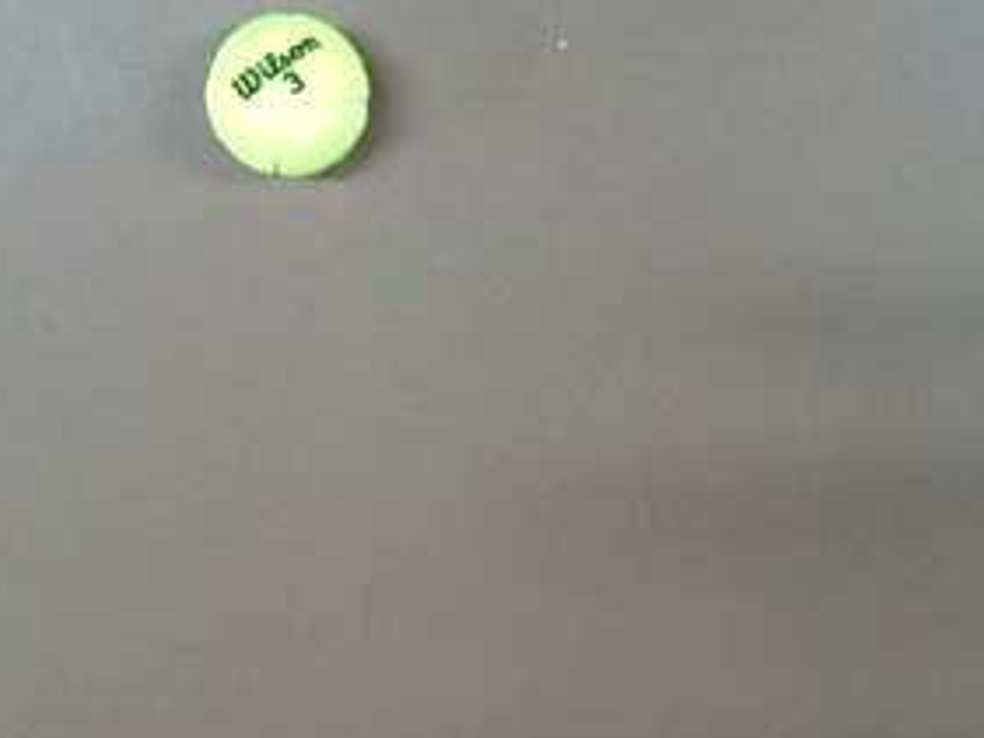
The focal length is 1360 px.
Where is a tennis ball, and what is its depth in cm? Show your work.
Location: (288, 96)
Edges: (204, 94), (372, 94)
Size in pixels = 372 − 204 = 168 px
Actual size ≈ 6.9 cm
Depth = focal length × actual size ÷ size in pixels = 1360 × 6.9 ÷ 168 = 55.9 cm
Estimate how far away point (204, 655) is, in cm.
65.0
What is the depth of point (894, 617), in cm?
64.5
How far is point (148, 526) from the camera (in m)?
0.641
